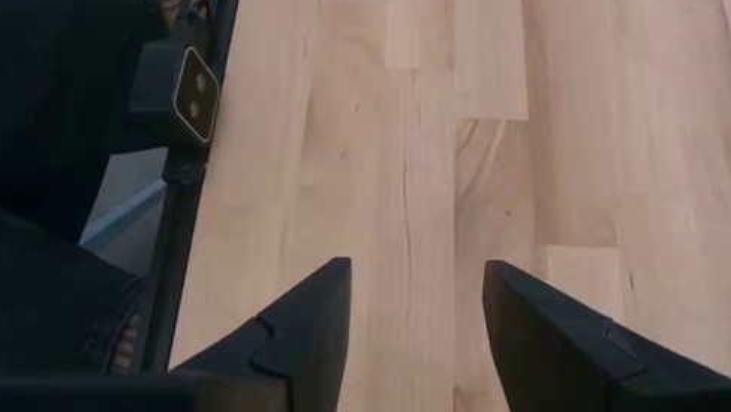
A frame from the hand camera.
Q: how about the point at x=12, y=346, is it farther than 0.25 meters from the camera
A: yes
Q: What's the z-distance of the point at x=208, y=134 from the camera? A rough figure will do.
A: approximately 0.29 meters
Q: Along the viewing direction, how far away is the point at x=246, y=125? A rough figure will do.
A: approximately 0.31 meters
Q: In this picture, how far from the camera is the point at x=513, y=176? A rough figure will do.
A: approximately 0.29 meters
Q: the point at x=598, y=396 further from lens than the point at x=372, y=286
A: no
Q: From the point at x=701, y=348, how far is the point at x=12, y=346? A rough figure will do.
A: approximately 0.47 meters
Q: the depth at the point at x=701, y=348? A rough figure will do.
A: approximately 0.25 meters
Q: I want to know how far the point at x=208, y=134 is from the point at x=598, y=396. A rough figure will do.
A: approximately 0.27 meters
